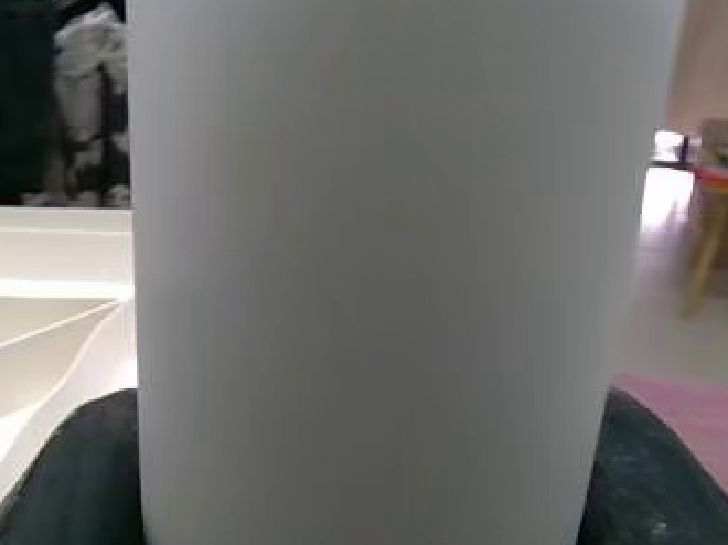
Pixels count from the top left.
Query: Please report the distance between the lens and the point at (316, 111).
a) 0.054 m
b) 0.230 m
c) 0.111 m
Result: a)
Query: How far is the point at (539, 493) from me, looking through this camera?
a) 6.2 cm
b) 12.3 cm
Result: a)
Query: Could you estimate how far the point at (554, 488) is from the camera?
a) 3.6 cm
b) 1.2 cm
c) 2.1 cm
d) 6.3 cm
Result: d)
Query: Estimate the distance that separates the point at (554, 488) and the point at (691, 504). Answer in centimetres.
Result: 1.0 cm.
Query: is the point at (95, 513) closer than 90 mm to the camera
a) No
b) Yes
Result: b)
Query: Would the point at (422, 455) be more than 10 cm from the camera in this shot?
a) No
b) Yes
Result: a)
